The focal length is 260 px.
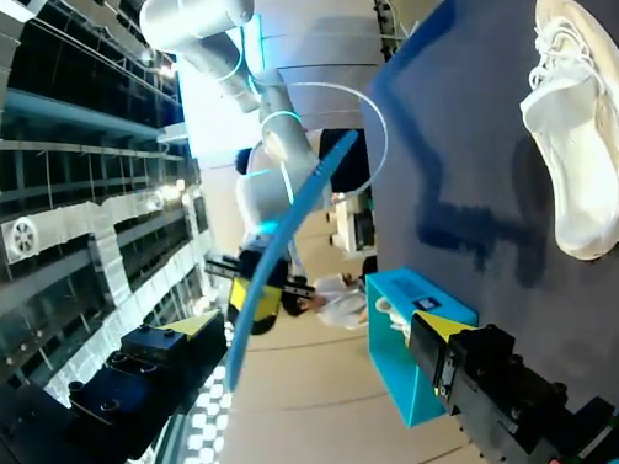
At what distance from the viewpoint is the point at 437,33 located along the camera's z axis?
1.234 feet

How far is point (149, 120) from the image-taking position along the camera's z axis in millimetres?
5150

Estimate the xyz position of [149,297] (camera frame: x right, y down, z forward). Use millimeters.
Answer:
(-3328, 1398, 4572)

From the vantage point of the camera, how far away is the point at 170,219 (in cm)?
612.1

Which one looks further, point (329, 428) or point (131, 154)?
point (131, 154)

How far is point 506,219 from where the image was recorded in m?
0.34

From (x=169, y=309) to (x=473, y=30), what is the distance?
6.80 meters

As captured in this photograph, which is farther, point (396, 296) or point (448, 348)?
point (396, 296)

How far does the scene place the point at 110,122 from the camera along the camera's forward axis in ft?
11.78

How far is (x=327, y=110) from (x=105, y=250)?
4345mm

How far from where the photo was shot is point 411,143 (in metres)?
0.63

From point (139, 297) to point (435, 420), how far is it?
16.920 ft

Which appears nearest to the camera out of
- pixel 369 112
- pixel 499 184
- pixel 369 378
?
pixel 499 184

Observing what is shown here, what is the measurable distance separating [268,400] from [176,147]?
21.315 feet

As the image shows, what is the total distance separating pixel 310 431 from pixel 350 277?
4.575 ft

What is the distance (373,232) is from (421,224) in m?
1.30

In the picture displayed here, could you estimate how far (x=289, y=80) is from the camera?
1.92 metres

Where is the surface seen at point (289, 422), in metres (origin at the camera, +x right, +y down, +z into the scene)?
(-0.169, 1.522, 1.662)

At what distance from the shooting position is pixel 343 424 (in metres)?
1.61

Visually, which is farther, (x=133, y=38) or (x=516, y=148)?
(x=133, y=38)

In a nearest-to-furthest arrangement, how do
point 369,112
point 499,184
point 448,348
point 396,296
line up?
1. point 448,348
2. point 499,184
3. point 396,296
4. point 369,112

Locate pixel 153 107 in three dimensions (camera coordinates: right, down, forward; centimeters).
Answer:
(-405.8, -310.5, 524.3)

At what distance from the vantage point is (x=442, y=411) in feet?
1.54
